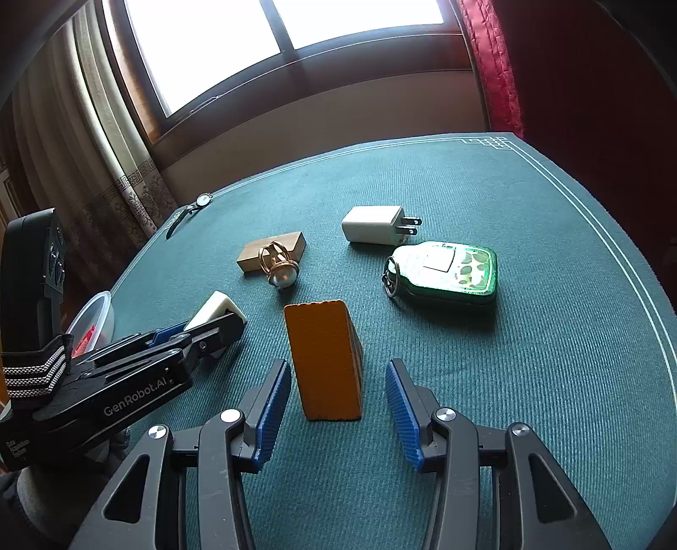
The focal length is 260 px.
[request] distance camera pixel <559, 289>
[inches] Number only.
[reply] 4.8
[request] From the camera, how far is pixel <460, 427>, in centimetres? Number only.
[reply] 6.8
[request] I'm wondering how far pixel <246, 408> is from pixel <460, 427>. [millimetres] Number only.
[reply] 72
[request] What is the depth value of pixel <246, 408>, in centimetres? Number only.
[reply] 8.1
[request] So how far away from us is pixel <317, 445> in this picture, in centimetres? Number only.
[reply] 11.1
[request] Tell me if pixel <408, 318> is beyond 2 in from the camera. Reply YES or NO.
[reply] YES
